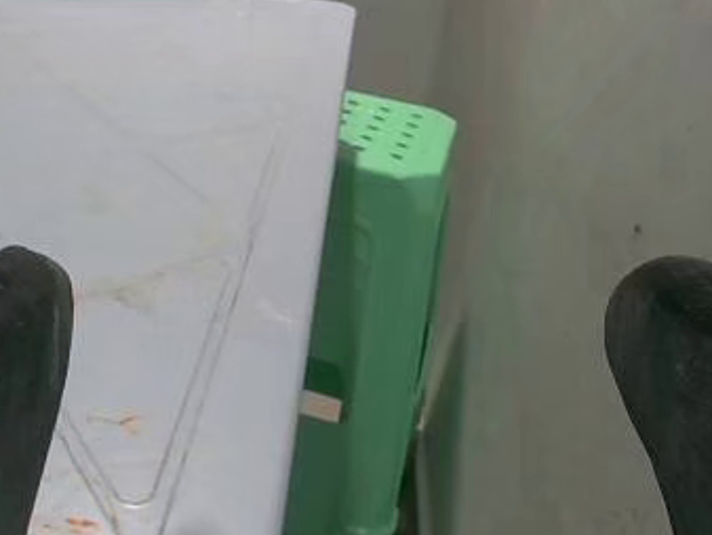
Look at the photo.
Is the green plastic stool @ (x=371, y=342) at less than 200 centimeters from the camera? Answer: yes
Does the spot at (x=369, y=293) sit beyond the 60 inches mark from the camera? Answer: no
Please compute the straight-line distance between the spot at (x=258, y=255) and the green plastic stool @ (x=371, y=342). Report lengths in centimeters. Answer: I'd say 62.7 centimeters.
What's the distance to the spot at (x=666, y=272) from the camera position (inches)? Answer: Looks like 4.0 inches.
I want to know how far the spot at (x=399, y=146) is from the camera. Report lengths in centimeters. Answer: Somewhere near 95.1 centimeters.
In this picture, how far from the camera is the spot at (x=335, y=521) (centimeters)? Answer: Maybe 103.2 centimeters.
